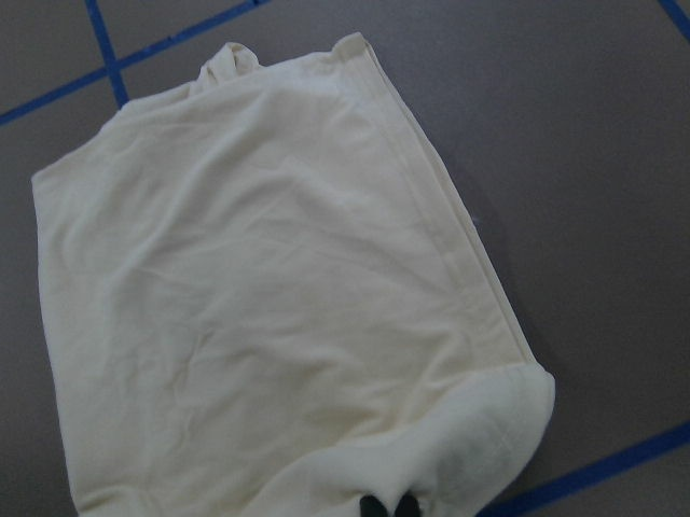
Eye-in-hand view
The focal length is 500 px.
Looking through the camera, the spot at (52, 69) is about 40.8 cm away.
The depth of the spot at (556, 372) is 29.7 cm.
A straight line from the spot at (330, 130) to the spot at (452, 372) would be 18.5 cm long.
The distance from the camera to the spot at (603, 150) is 32.8 cm.
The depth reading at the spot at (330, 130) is 35.7 cm.
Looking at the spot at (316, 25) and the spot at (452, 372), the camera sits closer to the spot at (452, 372).
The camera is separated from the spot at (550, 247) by 31.7 cm.
